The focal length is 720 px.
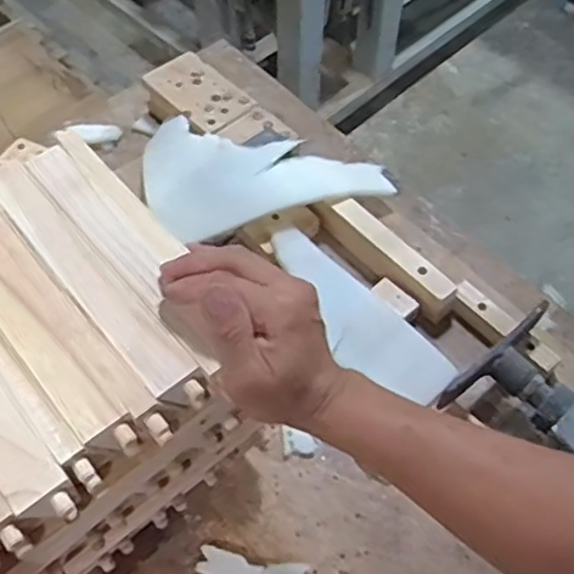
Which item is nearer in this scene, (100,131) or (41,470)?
(41,470)

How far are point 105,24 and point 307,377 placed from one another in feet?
6.951

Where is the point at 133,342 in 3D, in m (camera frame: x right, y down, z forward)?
(-0.104, 0.037, 0.489)

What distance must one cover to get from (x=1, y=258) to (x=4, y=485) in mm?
170

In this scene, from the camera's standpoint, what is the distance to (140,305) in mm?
504

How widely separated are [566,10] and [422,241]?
6.301 feet

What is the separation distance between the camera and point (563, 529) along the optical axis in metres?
0.435

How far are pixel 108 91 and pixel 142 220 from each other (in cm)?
163.5

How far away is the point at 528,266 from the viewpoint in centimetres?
177.7

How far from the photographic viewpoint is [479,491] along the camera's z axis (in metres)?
0.457

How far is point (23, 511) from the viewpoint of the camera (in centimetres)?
43.5

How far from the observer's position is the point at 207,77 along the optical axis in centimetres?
89.8

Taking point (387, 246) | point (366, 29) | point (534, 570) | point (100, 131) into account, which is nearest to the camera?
point (534, 570)

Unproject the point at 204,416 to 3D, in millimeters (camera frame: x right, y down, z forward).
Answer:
(-59, 93, 526)

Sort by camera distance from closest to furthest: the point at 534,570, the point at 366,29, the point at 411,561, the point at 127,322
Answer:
the point at 534,570 → the point at 127,322 → the point at 411,561 → the point at 366,29

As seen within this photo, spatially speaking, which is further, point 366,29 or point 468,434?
point 366,29

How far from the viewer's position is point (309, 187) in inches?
32.42

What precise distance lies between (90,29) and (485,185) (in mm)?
1361

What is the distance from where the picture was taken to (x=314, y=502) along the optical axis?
2.213 ft

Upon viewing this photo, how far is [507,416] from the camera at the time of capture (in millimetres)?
711

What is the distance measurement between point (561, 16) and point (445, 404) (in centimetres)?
212.9

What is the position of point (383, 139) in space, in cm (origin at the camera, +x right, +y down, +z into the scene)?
(27.9, -42.7, 204.1)

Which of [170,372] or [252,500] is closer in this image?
[170,372]
